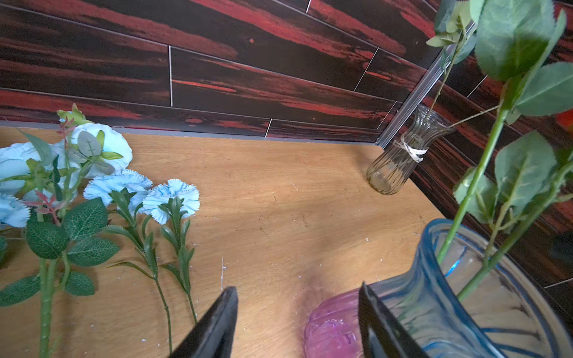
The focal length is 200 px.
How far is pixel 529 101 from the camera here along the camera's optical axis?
135 millimetres

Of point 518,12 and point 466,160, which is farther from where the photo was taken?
point 466,160

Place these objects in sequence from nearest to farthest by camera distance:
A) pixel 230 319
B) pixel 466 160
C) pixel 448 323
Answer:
pixel 230 319 → pixel 448 323 → pixel 466 160

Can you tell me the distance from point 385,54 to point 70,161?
0.66m

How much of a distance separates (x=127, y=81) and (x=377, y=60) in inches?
21.94

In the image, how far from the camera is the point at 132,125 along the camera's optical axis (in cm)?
38.8

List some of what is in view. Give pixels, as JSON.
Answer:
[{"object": "small clear glass vase", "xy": [400, 158]}]

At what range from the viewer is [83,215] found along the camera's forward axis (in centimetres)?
22.4

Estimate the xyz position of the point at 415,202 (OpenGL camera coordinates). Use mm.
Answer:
(367, -59, -605)

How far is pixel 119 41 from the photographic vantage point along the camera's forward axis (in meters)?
0.30

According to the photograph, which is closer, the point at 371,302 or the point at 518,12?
the point at 371,302

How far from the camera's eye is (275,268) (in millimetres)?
312

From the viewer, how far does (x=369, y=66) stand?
53.1cm

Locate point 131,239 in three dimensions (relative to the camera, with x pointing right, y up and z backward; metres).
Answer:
(-0.198, -0.067, -0.245)

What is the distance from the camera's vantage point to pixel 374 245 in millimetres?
423

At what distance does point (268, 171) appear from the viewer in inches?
17.63

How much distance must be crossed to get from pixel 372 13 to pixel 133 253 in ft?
1.95

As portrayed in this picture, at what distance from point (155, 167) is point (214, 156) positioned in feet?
0.34
